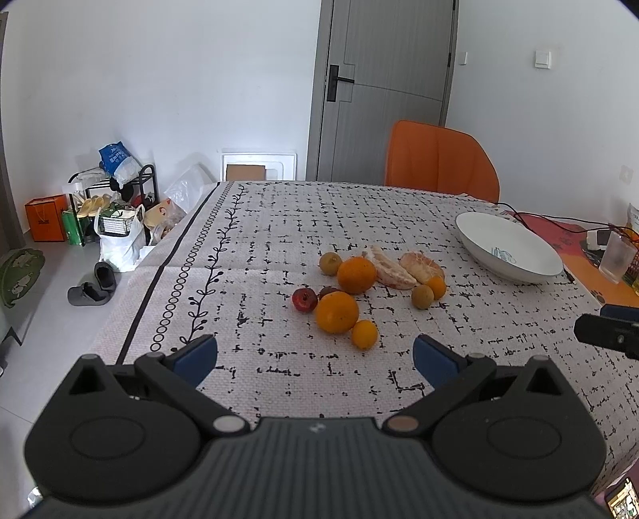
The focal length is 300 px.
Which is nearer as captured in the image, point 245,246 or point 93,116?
point 245,246

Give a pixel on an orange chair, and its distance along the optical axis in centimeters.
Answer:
[439, 159], 92.3 centimeters

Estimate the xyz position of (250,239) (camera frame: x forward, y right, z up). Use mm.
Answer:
(398, -92, 38)

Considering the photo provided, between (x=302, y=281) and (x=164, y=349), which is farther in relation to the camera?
(x=302, y=281)

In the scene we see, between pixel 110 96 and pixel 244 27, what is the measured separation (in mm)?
966

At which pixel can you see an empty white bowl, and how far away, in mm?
(547,266), 383 mm

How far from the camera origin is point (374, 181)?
6.159 feet

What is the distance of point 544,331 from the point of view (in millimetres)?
284

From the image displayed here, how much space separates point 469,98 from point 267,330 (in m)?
1.798

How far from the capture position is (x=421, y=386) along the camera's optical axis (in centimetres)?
22.3

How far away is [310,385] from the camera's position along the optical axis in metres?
0.221

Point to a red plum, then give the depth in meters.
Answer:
(304,299), 0.287 meters

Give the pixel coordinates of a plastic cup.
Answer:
[617, 257]

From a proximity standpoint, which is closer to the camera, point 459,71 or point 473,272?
point 473,272

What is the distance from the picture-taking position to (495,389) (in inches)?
3.10

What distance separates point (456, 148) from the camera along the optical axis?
91.3 centimetres

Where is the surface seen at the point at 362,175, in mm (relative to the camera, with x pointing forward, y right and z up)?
(1853, 295, 590)

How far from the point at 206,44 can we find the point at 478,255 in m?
1.816

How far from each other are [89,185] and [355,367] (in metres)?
2.052

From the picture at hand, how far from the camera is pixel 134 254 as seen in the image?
1479 millimetres

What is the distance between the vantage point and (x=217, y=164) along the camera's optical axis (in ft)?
5.659
